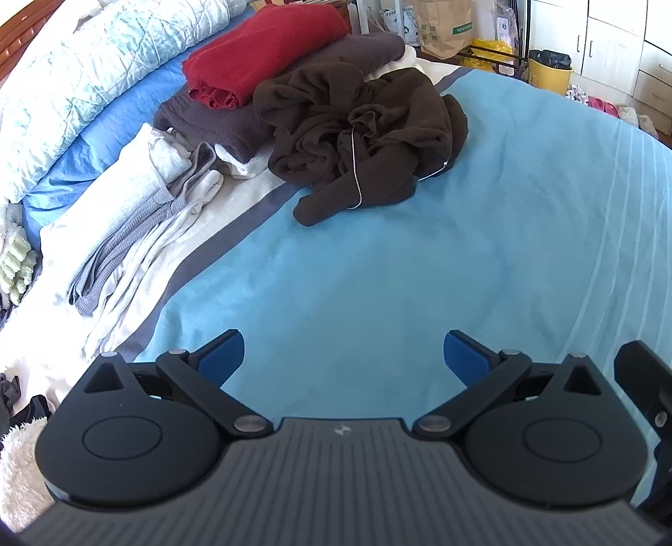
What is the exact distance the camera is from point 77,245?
23.4 centimetres

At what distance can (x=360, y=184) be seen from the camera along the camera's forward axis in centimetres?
23.6

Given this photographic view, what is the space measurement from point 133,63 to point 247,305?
0.457 meters

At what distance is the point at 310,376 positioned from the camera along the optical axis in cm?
20.2

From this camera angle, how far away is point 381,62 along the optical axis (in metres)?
0.286

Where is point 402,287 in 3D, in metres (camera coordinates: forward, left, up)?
(0.233, -0.044, -0.017)

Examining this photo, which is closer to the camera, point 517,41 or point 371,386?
point 371,386

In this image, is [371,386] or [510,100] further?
[510,100]

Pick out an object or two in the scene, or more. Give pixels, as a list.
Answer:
- red garment (261, 50)
- thin white cord (353, 160)

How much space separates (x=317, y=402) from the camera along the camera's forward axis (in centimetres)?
19.1

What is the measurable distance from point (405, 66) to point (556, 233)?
24.8 cm

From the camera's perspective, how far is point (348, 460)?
0.052m

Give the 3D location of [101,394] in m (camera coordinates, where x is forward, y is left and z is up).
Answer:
(0.058, 0.063, -0.034)

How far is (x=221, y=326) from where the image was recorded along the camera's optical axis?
0.232m

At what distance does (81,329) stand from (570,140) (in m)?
0.588

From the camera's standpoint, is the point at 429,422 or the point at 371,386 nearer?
the point at 429,422

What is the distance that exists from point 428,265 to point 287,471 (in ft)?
0.690

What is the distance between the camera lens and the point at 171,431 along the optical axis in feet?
0.173
